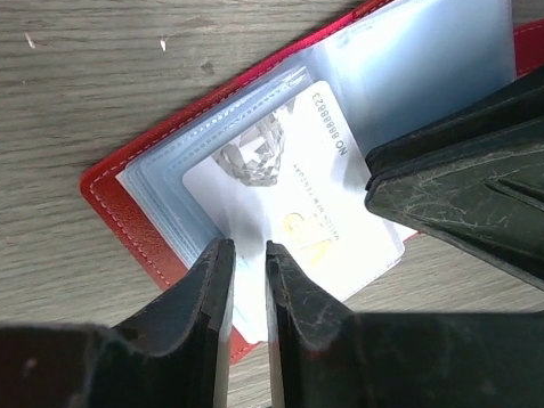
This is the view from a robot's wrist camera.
If this photo were flipped left-to-right, on which side would the red cover at (542, 40) appear, left or right?
[A] left [B] right
[A]
One statement says the red cover at (542, 40) is right of the image centre; another says it is left. Which should be accepted, the second or the first?
[A] the first [B] the second
[A]
